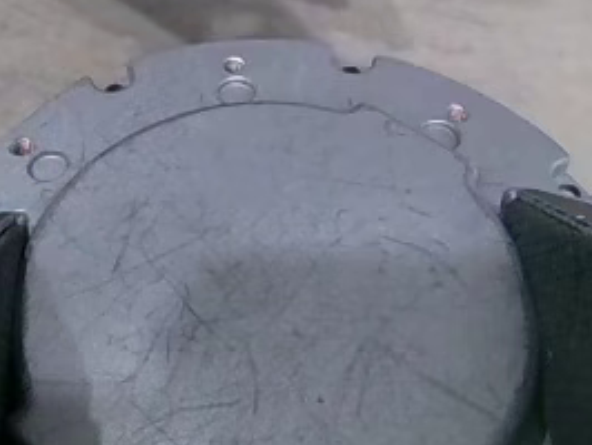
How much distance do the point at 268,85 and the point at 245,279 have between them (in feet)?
0.104

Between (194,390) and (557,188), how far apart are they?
2.10 inches

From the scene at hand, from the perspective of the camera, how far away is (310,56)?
0.123m

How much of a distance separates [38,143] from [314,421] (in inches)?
2.00

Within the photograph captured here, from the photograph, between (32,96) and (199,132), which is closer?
(199,132)

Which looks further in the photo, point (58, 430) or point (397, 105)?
point (397, 105)

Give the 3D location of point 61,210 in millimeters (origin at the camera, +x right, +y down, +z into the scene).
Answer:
(-28, -1, 103)

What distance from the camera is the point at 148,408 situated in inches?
3.45

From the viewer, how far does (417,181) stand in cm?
11.0

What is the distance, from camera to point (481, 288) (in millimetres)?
101

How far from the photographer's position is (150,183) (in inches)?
4.17

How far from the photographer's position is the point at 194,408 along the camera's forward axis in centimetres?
8.8

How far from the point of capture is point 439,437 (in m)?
0.089

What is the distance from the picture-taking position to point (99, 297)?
3.75 inches

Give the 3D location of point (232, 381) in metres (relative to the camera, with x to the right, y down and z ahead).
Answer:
(-0.007, 0.016, 0.090)

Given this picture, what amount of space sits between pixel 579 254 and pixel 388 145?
0.030m

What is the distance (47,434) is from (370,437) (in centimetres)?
3.2

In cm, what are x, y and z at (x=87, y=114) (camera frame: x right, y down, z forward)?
(-2.8, -1.4, 11.4)

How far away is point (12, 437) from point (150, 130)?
0.140ft

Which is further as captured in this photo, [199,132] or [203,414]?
[199,132]

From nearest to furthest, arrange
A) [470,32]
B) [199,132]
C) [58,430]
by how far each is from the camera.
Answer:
[58,430] → [199,132] → [470,32]

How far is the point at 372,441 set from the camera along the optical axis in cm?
8.8

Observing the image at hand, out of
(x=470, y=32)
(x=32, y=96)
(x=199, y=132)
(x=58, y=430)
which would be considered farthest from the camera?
(x=470, y=32)
